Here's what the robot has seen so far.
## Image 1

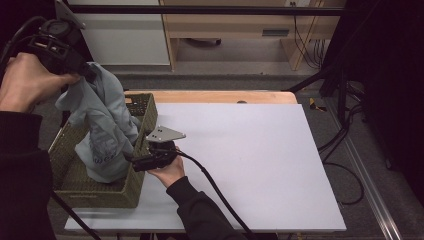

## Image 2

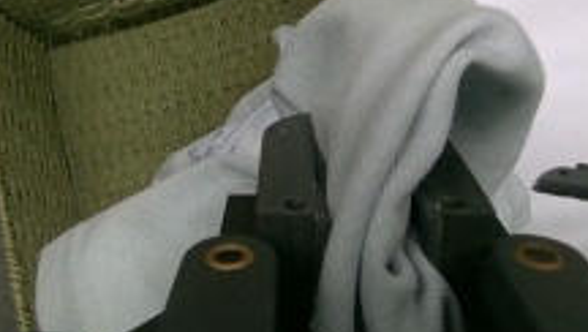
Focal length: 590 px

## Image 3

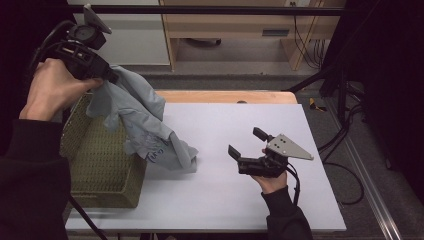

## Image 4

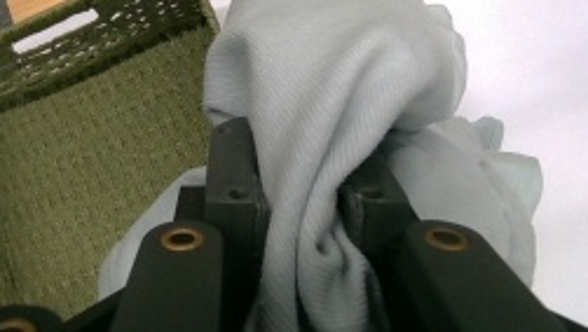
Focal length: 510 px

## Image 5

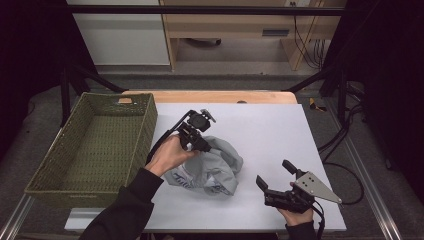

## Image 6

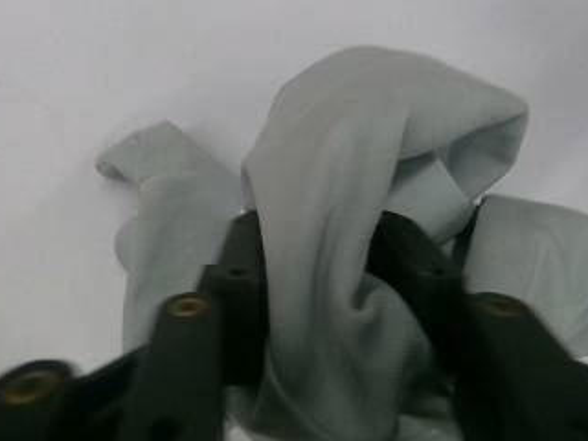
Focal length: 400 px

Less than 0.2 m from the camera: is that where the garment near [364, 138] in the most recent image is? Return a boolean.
true
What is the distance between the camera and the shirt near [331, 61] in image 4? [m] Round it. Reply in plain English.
It's about 0.09 m away.
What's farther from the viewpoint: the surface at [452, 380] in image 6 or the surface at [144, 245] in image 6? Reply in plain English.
I'd go with the surface at [144, 245] in image 6.
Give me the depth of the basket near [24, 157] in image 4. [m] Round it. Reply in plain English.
0.45 m, roughly.
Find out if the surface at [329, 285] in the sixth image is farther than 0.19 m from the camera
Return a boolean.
false
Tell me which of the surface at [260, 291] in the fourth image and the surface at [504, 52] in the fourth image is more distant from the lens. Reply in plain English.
The surface at [504, 52] in the fourth image is the farther one.
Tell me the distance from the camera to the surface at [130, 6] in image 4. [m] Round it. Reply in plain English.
Looks like 0.40 m.
